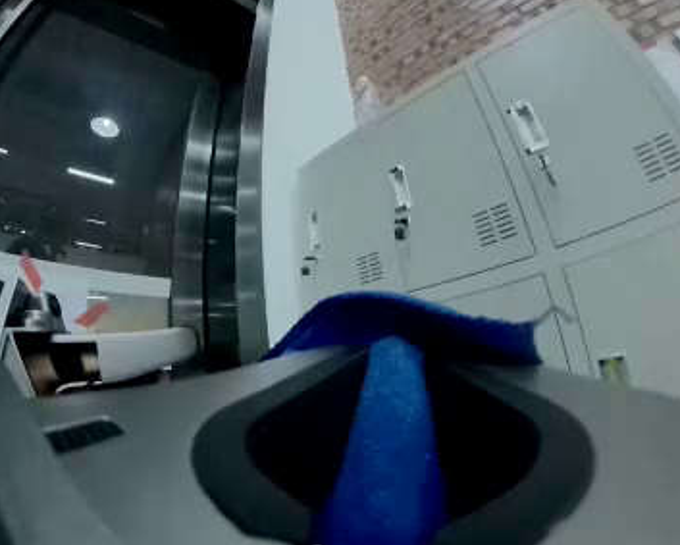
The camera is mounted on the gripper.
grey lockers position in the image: [548, 216]
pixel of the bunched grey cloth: bunched grey cloth not visible
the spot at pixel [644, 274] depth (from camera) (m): 0.28
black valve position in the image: no black valve in this image
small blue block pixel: no small blue block in this image
